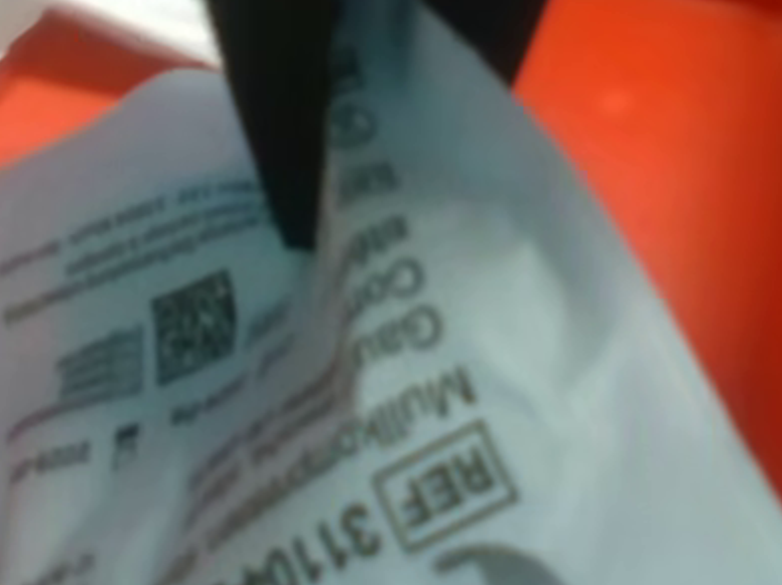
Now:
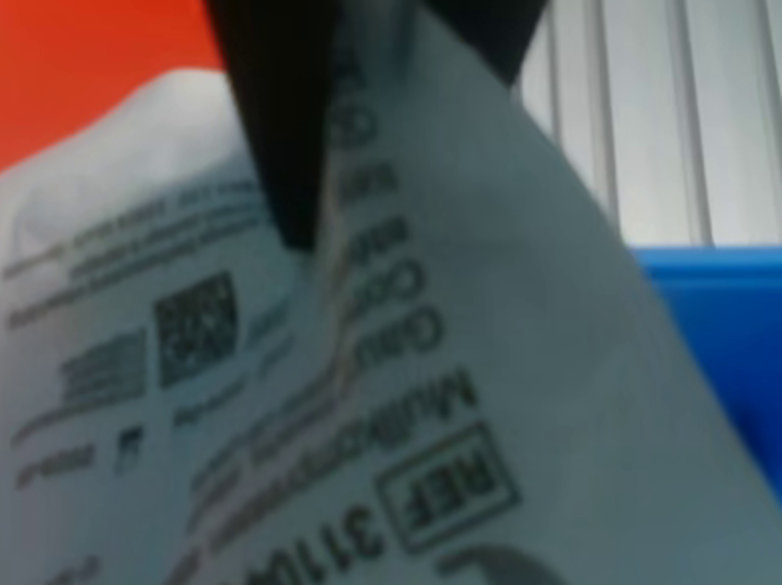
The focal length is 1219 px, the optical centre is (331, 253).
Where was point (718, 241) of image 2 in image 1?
out of view
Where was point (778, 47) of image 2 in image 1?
out of view
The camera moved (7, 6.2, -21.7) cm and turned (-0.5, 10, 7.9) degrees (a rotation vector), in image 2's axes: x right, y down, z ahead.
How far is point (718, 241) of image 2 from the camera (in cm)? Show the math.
Match in image 1: out of view, so can't triangulate
Depth ≈ 52.0 cm
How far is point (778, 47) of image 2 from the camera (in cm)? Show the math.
Match in image 1: out of view, so can't triangulate
Depth ≈ 57.2 cm
